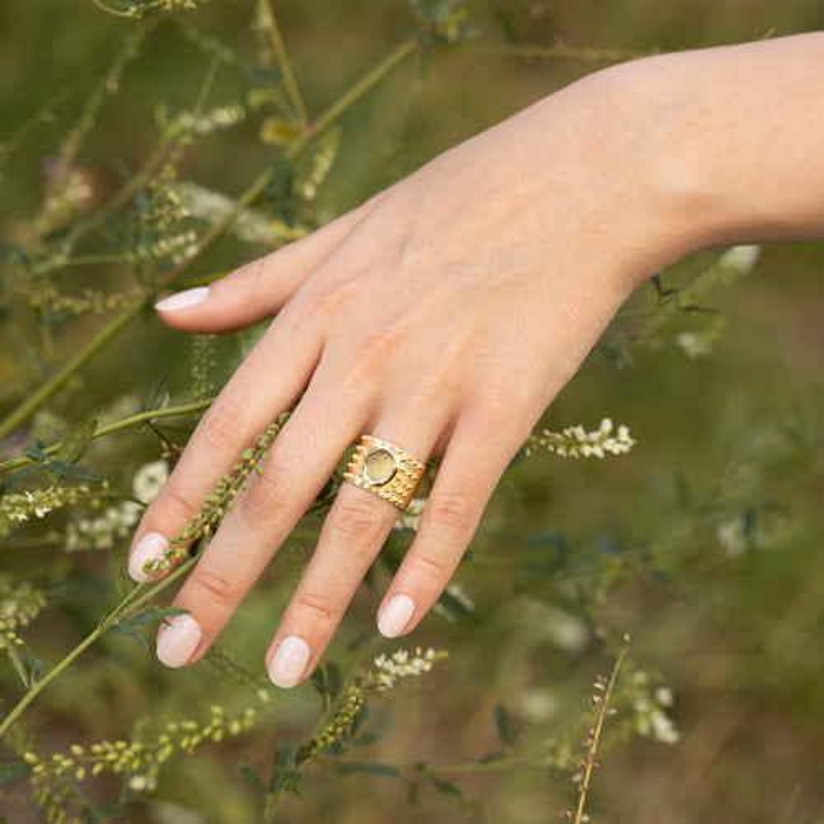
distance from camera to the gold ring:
15.9 in
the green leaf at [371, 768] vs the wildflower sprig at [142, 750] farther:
the green leaf
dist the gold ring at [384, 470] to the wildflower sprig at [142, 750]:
4.4 in
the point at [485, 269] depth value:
16.2 in
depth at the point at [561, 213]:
16.1 in
